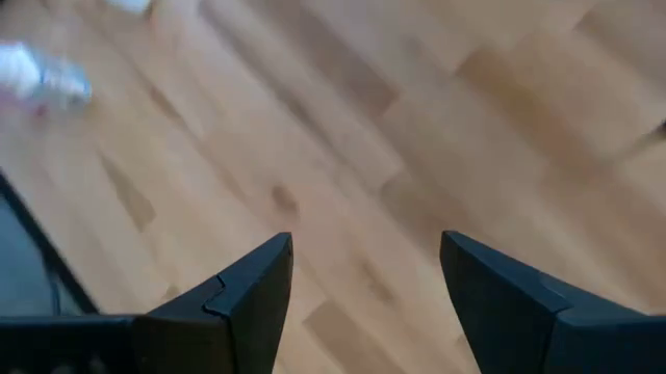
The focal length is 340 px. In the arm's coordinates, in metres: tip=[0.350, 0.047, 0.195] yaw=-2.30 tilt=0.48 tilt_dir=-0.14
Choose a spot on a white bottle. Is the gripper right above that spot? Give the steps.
White bottle: pixel (45, 83)
Going straight down, the gripper lands at: (415, 215)
Error right in the picture ≈ -0.362 m
Error up in the picture ≈ 0.130 m
Picture right, in the arm's axes = (cos(yaw), sin(yaw)) = (cos(-2.30), sin(-2.30)) = (-0.666, -0.746)
Picture up, in the arm's axes = (-sin(yaw), cos(yaw)) = (0.746, -0.666)
Move = error right × picture right + error up × picture up = -0.362 × (-0.666, -0.746) + 0.130 × (0.746, -0.666) = (0.338, 0.183) m
Goal = tip + move = (0.350, 0.047) + (0.338, 0.183) = (0.688, 0.230) m
Distance to move = √(0.338² + 0.183²) = 0.384 m
Lined up (within 0.02 m)? 0.384 ≥ 0.02, so no
